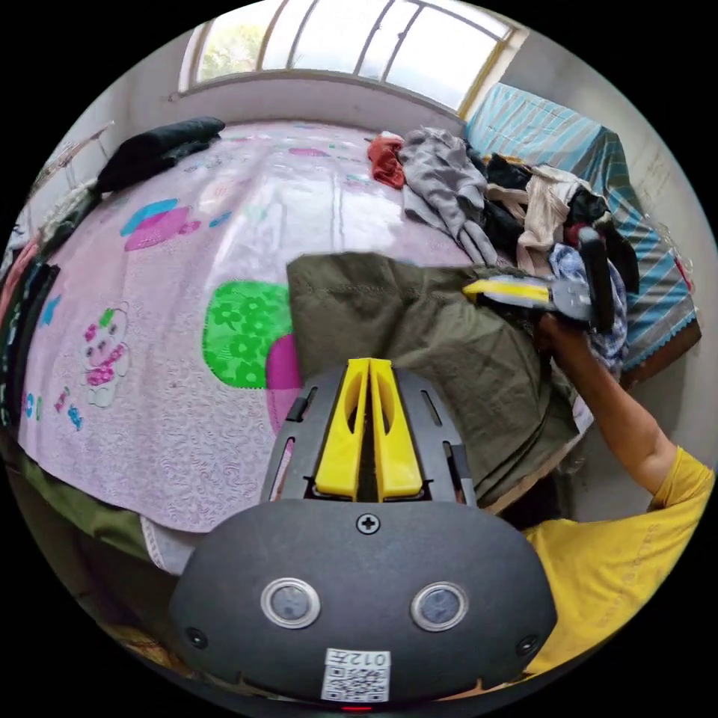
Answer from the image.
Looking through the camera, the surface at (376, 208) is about 15.2 inches away.
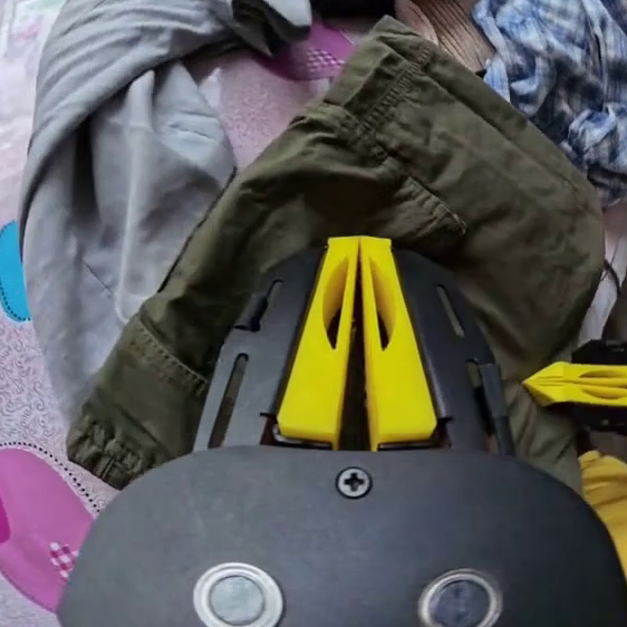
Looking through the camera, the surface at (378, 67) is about 6.5 inches away.
